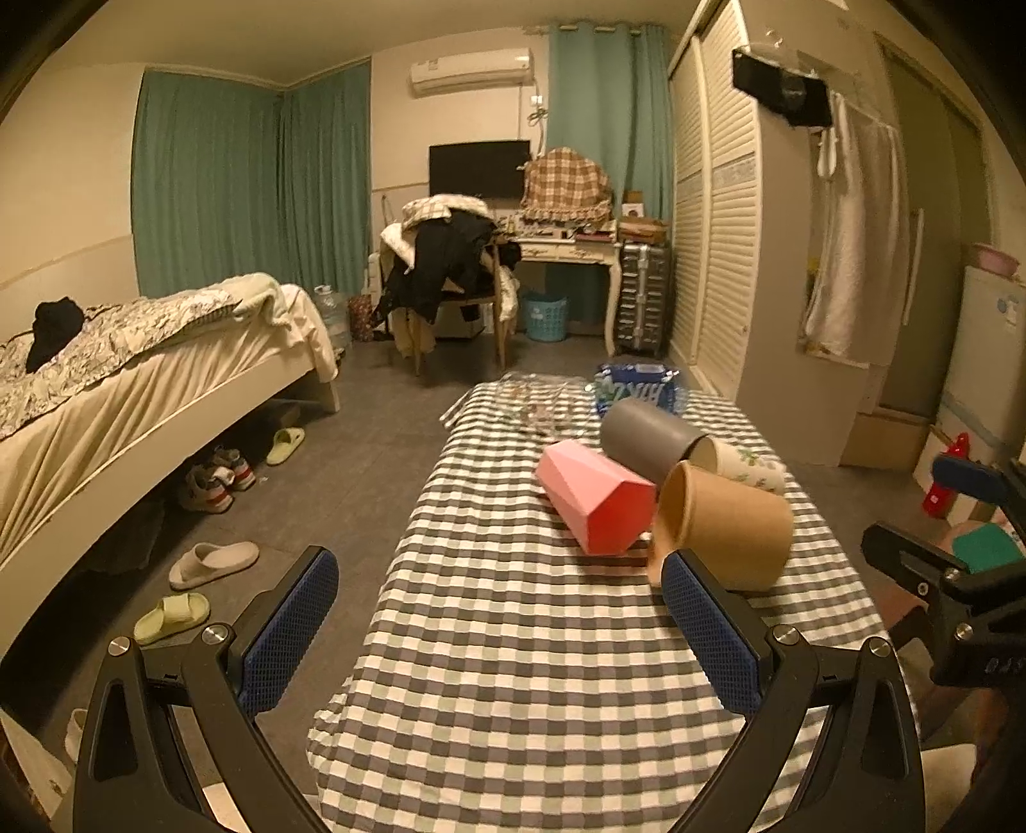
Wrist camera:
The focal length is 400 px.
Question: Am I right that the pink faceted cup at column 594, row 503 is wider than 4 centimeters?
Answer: Yes

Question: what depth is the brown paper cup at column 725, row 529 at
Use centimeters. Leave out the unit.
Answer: 21.0

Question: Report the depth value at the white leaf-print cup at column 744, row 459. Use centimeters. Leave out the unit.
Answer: 28.6

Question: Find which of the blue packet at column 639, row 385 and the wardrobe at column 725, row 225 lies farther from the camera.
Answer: wardrobe

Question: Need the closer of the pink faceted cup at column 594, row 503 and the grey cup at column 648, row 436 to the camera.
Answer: pink faceted cup

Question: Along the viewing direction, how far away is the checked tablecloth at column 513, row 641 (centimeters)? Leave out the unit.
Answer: 22.4

